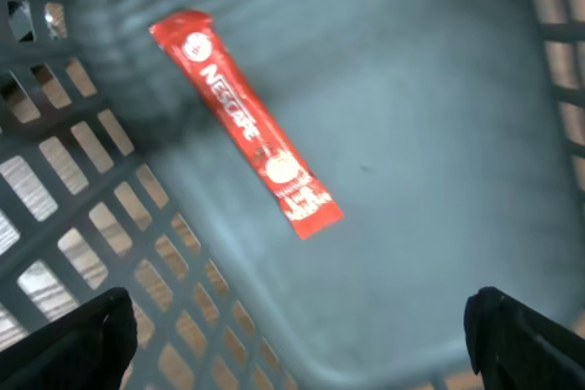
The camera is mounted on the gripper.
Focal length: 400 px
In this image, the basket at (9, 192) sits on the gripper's left.
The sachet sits sixteen centimetres from the gripper's fingertips.
